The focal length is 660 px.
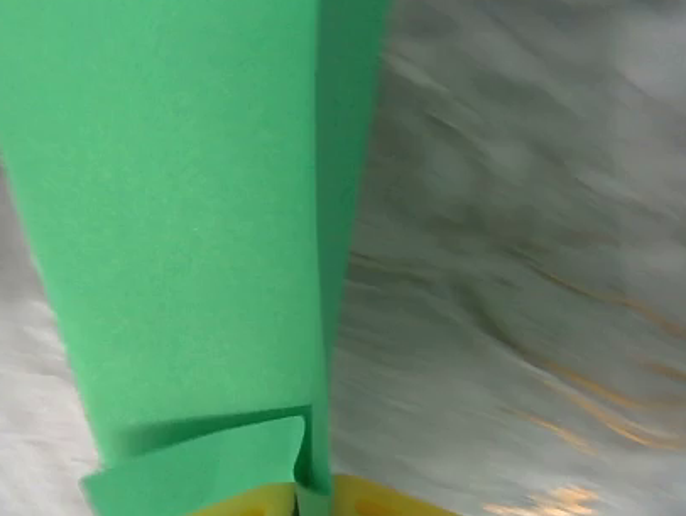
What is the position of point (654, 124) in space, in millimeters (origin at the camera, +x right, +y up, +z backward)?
(58, 25, -126)

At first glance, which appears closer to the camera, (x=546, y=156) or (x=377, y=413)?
(x=546, y=156)

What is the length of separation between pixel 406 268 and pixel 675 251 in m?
0.054

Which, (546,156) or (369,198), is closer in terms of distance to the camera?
(546,156)

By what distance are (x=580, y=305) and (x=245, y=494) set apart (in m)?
0.080

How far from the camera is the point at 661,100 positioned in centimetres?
12.5

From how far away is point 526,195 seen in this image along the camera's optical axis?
13.8 cm

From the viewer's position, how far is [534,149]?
0.449ft

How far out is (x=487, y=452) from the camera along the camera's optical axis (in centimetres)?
14.4

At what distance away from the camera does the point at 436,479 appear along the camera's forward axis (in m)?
0.150

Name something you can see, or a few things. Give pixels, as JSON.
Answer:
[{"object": "paper plane", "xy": [168, 158]}]

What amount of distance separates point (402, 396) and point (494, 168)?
0.055 m

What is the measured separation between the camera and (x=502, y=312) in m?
0.141

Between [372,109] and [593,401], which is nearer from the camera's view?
[593,401]

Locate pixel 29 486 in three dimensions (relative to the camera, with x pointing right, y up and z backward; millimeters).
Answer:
(-113, -83, -231)

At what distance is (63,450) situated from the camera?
0.722 feet

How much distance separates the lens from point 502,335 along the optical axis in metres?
0.141

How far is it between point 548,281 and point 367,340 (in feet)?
0.146
